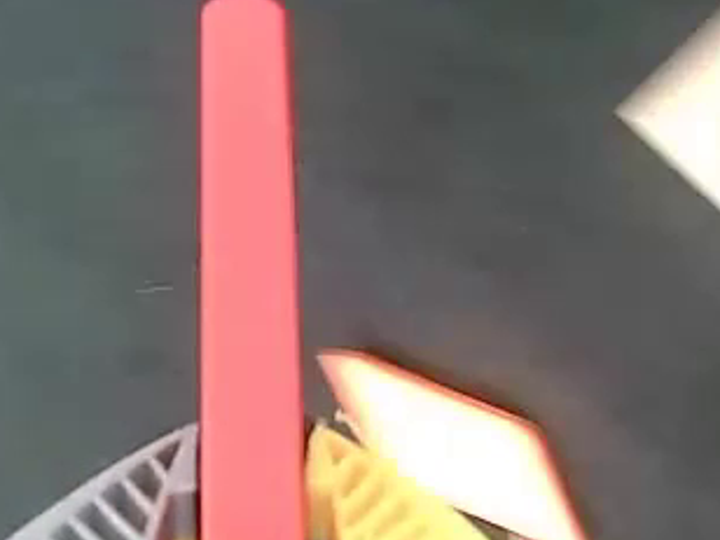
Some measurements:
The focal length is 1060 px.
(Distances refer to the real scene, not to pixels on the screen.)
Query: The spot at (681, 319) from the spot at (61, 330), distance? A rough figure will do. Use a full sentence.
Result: The actual distance between the spot at (681, 319) and the spot at (61, 330) is close to 16 centimeters.
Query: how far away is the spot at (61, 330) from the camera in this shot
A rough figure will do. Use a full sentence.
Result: From where the picture was taken, the spot at (61, 330) is about 28 centimeters away.
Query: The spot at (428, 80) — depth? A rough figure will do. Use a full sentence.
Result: Seen from the camera, the spot at (428, 80) lies at a depth of 25 centimeters.
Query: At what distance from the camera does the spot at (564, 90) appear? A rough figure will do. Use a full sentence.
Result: Measured from the camera, the spot at (564, 90) is 25 centimeters away.
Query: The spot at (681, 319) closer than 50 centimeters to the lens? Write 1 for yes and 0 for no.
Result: 1
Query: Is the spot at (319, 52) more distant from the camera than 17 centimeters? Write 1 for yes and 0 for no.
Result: 1
